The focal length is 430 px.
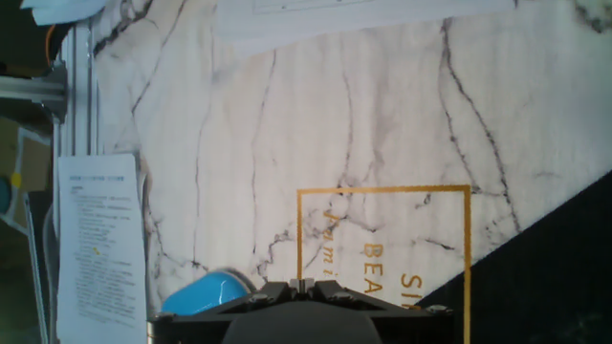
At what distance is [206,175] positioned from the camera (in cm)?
47.8

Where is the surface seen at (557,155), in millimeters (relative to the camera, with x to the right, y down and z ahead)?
(178, -9, 311)

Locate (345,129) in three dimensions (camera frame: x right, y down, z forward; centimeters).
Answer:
(3.4, -3.5, 39.5)

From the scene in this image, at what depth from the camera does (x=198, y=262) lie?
495 millimetres

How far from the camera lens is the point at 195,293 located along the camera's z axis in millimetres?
472

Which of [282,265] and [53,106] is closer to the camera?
[282,265]

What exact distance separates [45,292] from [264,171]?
17.17 inches

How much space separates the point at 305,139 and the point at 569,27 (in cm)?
22.9

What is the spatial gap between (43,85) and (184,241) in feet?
0.973

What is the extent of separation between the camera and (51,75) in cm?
58.3

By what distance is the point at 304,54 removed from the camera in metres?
0.409

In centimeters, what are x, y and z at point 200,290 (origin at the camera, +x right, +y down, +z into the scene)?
(-11.8, 13.2, 46.9)

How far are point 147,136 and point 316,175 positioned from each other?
22.7cm

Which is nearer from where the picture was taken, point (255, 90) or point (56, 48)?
point (255, 90)

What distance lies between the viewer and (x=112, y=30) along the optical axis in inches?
20.51

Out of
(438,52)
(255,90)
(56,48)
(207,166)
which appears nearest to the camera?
(438,52)

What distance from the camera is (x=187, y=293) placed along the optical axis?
0.479 metres

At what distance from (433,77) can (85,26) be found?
0.437 meters

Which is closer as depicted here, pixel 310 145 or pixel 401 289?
pixel 401 289

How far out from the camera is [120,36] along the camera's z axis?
20.39 inches

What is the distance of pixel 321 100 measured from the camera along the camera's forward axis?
0.405 m

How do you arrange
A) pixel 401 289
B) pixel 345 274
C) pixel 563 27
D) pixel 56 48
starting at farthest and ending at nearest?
pixel 56 48 > pixel 345 274 > pixel 401 289 > pixel 563 27

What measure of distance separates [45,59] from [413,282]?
1.801 ft
